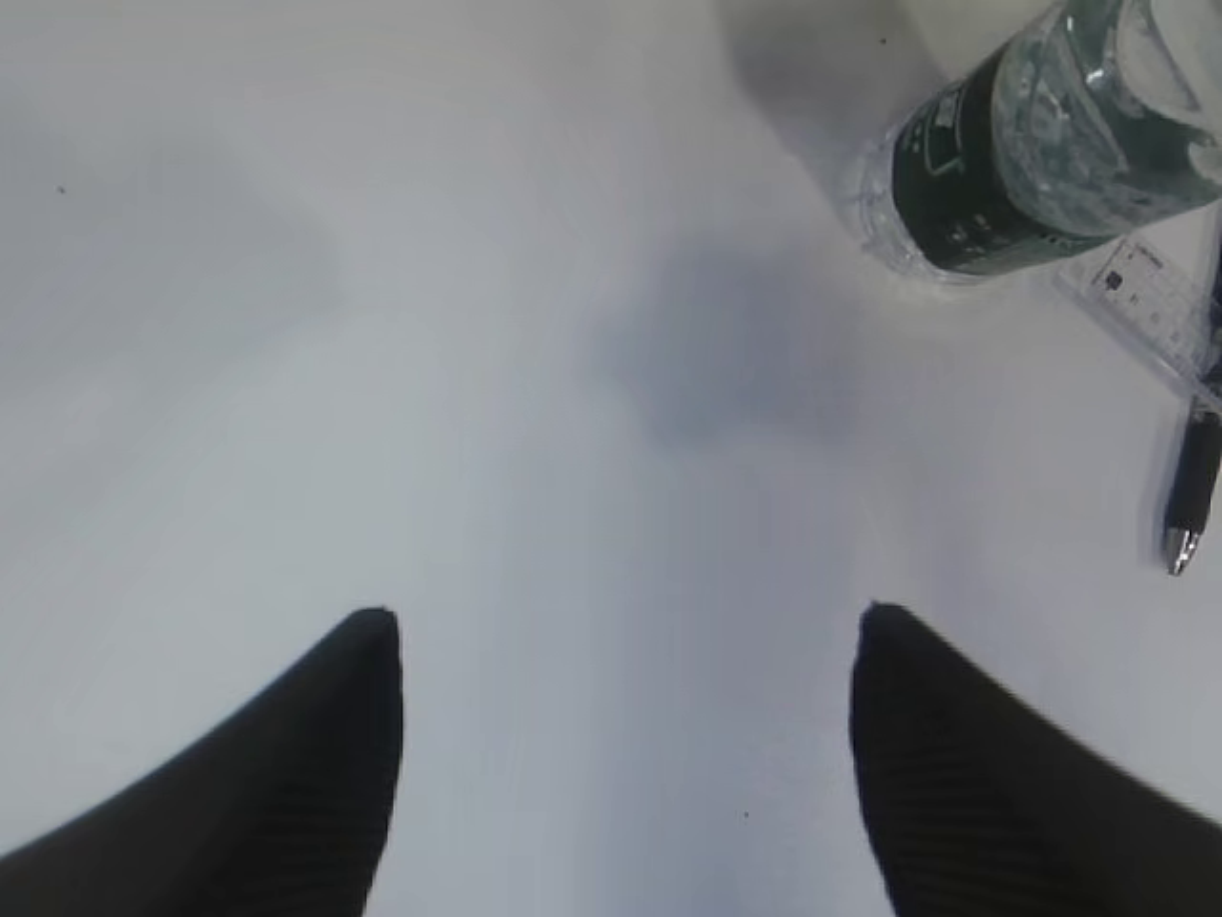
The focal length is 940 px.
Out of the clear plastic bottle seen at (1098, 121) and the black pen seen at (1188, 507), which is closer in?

When the clear plastic bottle seen at (1098, 121) and the black pen seen at (1188, 507) are compared by distance to the camera, the closer is the clear plastic bottle.

